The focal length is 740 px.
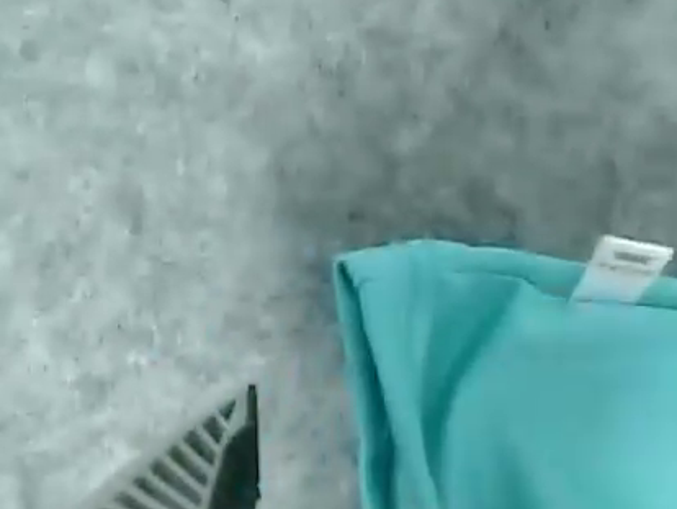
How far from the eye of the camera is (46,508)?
17.5 cm

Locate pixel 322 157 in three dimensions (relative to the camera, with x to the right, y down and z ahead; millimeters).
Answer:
(-3, -21, 160)

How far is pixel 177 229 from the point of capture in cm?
16.2

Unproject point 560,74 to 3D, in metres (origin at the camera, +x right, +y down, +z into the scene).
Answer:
(0.046, -0.037, 0.159)

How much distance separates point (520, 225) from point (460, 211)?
0.046 ft

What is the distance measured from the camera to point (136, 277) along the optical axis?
163 millimetres

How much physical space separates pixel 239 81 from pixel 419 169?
1.67 inches

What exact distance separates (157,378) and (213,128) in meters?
0.059

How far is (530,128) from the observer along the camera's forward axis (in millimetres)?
162

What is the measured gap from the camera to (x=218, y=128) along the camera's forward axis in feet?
0.517

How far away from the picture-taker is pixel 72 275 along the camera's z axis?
16.2cm

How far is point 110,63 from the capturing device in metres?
0.153

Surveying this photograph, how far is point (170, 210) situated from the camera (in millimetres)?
161

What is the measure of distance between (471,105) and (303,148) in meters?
0.037
